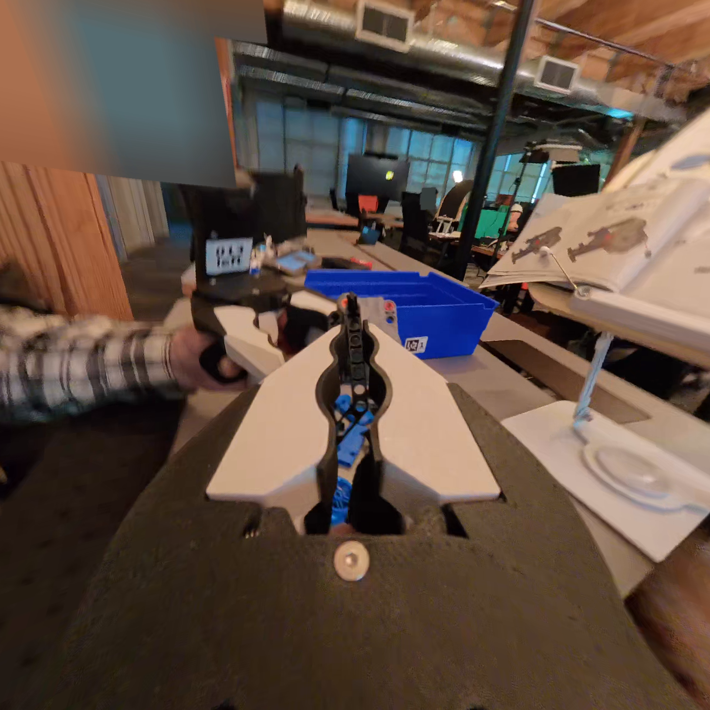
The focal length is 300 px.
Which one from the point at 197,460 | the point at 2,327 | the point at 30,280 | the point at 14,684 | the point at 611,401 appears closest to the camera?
the point at 197,460

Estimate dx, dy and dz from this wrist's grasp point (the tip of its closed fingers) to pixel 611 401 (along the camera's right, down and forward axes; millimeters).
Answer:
(384, 85, 295)

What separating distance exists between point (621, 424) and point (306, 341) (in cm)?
43.7

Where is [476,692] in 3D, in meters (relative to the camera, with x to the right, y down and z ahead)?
(0.015, 0.042, 0.038)

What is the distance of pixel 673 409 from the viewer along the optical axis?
1.448 feet

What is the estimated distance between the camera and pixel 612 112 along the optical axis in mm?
4922

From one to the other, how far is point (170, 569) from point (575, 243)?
0.410 metres

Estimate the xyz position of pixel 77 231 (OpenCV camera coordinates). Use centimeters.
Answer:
(-48.0, -21.3, 51.4)

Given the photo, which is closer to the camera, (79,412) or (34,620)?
(34,620)

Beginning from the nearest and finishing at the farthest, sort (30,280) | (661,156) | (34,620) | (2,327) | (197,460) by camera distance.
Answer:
1. (197,460)
2. (34,620)
3. (2,327)
4. (661,156)
5. (30,280)

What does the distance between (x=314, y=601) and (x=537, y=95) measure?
661.4 cm

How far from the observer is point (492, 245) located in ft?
8.039

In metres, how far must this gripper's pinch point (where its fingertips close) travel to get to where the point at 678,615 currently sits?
0.250

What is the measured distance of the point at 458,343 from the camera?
515mm

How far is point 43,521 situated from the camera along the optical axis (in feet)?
0.683

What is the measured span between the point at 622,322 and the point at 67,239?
0.765 meters

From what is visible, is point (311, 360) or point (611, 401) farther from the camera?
point (611, 401)

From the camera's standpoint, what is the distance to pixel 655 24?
3.542m

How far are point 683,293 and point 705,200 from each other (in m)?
0.099

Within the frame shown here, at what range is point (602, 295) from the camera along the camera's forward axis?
267 millimetres

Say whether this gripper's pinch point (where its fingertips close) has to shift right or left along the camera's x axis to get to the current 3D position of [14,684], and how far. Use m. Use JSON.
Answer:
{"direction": "left", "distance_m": 0.164}

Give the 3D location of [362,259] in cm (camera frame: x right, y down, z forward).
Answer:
(2.7, -35.4, 109.7)

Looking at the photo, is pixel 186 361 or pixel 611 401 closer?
pixel 186 361

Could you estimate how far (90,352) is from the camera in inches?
10.89

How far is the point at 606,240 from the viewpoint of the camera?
0.945 feet

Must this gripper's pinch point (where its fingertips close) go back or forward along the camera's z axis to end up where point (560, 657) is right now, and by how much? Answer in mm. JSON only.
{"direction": "back", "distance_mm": 112}

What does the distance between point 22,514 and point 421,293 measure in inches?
25.53
